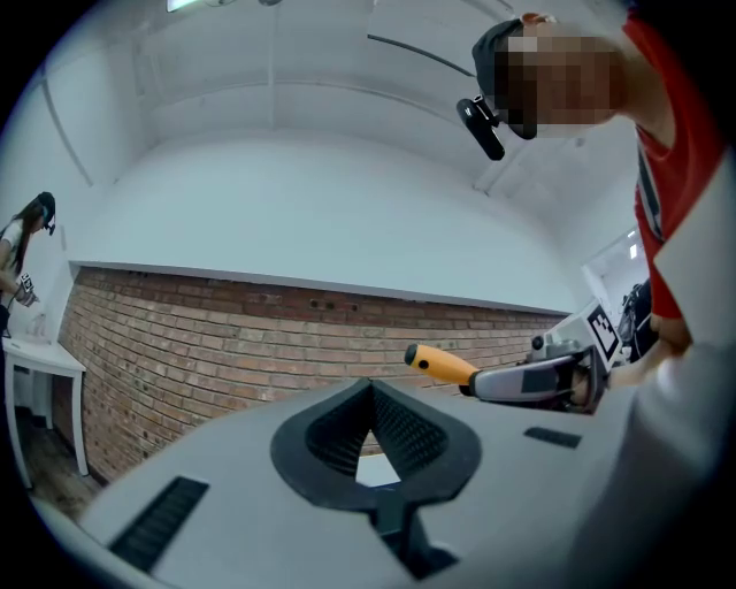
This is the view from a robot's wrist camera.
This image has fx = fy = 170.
Tell me if pixel <478, 368> is beyond 80 inches from the camera. (Y/N) Answer: N
How far off is the screwdriver at <443, 364> from whoever took this picture? Measure in inches. Answer: 5.5 inches
What's the camera's distance to pixel <239, 157>? Measure in inches. Answer: 36.2 inches
how far away is pixel <215, 223> from the camera in this shot
Measure in inches. Answer: 26.7 inches
Which is at a greater distance from the camera, pixel <311, 143> or pixel <480, 275>? Answer: Pixel <311, 143>
For this image, is pixel <292, 335> less than 60 inches away from the camera? (Y/N) Answer: Y
